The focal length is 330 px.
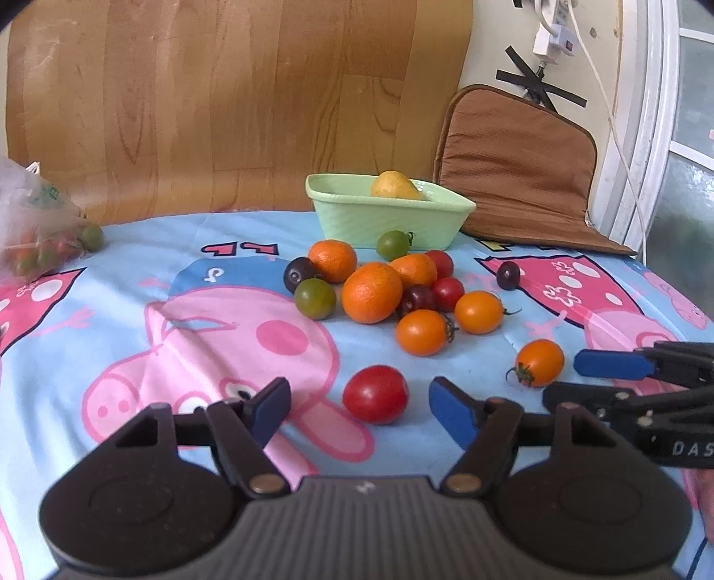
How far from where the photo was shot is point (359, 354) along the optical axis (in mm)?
192

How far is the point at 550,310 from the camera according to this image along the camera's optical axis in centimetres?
25.5

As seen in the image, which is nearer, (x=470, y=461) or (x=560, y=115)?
(x=470, y=461)

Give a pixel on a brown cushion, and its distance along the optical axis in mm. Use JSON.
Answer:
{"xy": [518, 165], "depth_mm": 486}

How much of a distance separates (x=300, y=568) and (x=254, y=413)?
0.08 metres

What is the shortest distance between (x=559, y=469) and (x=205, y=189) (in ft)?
1.61

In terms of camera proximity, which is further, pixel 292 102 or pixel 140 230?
pixel 292 102

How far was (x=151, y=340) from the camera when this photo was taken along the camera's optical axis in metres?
0.17

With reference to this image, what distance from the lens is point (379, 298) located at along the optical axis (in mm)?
199

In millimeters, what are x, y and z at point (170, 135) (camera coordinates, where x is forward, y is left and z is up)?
(359, 271, 238)

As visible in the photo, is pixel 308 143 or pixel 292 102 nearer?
pixel 292 102

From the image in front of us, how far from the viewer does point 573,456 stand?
2.29 inches

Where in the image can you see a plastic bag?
(31, 223)

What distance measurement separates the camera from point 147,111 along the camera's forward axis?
1.070 ft

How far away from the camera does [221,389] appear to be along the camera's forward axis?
0.490 ft

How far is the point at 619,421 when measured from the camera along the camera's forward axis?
11.9cm

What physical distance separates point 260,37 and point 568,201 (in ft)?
1.98

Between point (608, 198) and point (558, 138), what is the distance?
214 mm

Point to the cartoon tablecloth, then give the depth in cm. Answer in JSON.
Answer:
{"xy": [134, 277], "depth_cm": 23.5}

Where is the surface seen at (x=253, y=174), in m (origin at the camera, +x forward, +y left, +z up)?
(0.428, 0.159, 0.189)

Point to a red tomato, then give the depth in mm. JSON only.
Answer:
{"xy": [376, 393], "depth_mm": 141}

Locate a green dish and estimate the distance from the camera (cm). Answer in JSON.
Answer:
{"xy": [357, 214], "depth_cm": 29.0}
